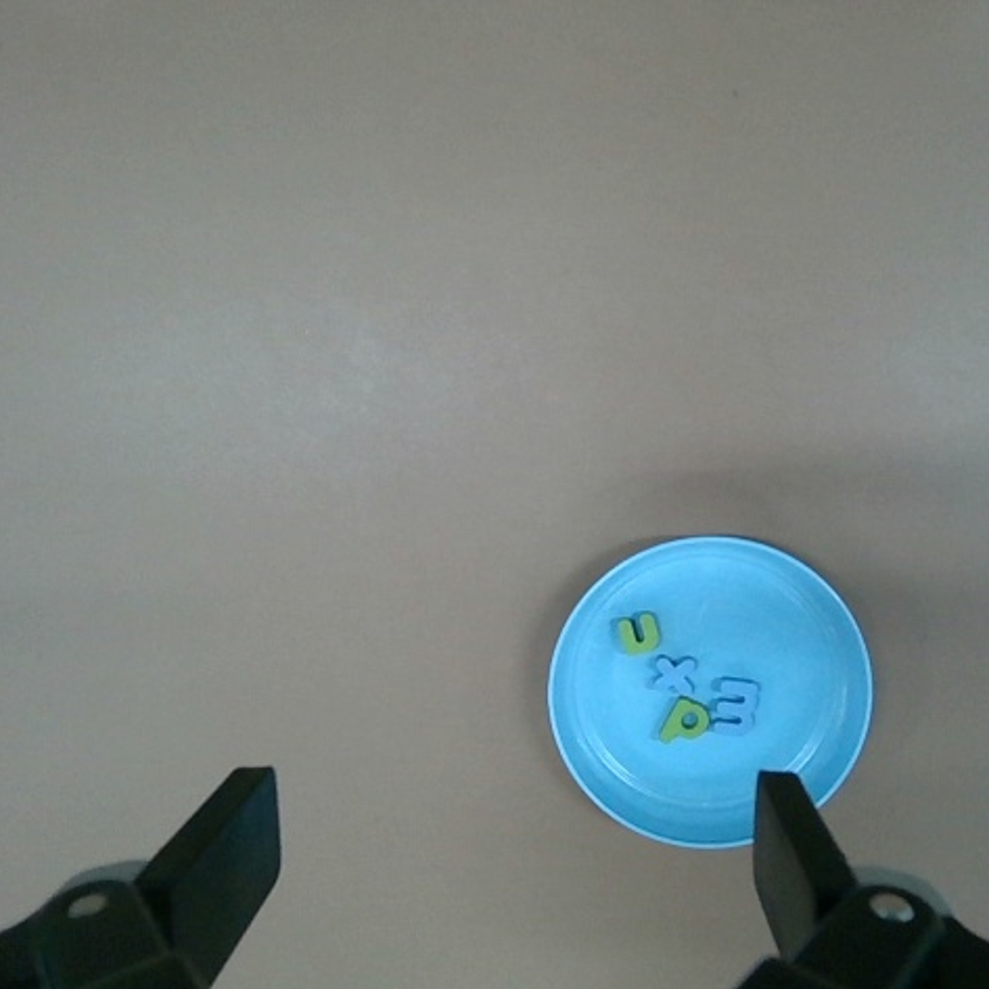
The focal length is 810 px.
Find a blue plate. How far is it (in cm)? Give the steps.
Position in the image: (711, 663)
Endpoints: (567, 766), (848, 613)
Apparent size = √((848 - 567)² + (766 - 613)²) = 320 px
True size ≈ 19.9 cm
Distance from the camera = focal length · true size / apparent size = 810 · 19.9 / 320 = 50.4 cm
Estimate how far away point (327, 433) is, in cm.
51.8
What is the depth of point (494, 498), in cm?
52.0
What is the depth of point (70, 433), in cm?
52.2
